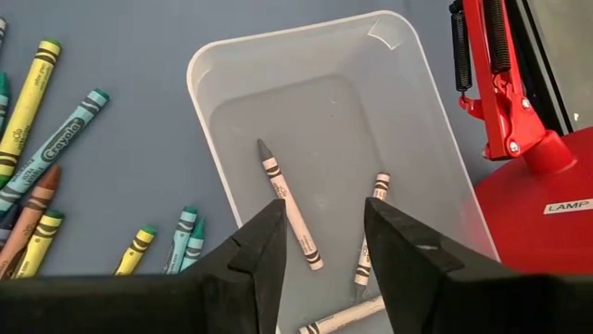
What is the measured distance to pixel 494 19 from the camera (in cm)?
18.6

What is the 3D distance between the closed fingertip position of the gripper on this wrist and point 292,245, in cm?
9.6

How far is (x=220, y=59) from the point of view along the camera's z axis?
0.15 metres

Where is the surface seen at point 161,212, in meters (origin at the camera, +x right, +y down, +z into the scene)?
(-0.080, 0.029, 0.180)

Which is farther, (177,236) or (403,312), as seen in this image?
(177,236)

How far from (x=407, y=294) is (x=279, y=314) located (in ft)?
0.45

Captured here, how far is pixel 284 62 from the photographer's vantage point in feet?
0.58

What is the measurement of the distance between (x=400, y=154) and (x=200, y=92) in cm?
13.4

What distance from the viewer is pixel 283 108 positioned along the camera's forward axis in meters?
0.21

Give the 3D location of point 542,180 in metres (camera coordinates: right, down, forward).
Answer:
(0.157, 0.010, 0.191)

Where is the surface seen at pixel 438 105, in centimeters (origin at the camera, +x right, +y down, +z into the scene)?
(7.8, -3.3, 16.5)

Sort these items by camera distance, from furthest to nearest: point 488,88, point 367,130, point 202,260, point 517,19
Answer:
point 517,19, point 367,130, point 488,88, point 202,260

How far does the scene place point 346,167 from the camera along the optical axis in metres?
0.22

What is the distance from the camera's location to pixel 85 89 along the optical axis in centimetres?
17.7

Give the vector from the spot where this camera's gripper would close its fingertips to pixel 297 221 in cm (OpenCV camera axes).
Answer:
(-0.9, 1.8, 8.5)

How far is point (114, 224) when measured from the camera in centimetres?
17.2

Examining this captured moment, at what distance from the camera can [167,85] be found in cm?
19.0

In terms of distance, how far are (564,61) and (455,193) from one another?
0.23 m

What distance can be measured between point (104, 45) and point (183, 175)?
9.3 centimetres

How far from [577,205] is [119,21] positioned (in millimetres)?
281

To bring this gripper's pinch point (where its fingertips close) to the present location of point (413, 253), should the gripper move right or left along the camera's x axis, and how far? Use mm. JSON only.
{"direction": "right", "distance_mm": 17}

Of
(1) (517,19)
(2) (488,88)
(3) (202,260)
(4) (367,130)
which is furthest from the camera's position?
(1) (517,19)

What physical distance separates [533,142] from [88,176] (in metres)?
0.27

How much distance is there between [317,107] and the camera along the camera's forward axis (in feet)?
0.71

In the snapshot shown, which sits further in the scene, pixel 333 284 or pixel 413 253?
pixel 333 284

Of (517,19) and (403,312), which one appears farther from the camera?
(517,19)

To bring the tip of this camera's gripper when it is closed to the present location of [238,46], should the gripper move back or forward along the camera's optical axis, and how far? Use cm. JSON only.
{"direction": "forward", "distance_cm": 3.4}
